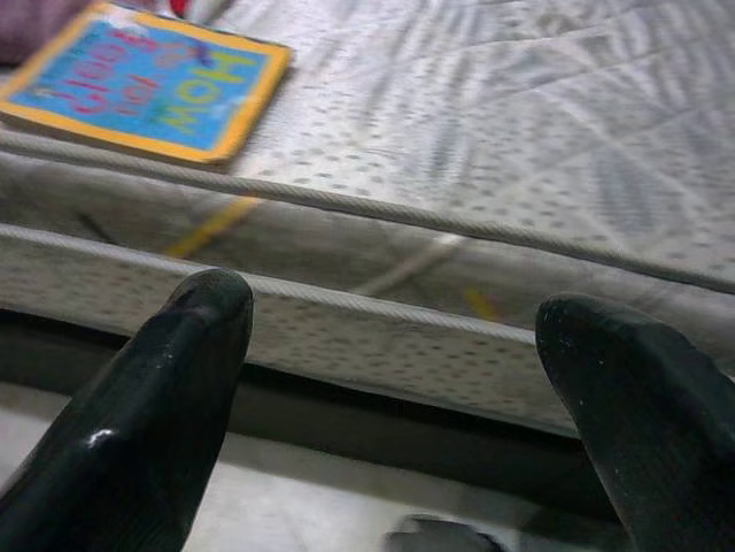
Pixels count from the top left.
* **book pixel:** 142,79
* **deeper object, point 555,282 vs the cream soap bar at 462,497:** Cream soap bar not found
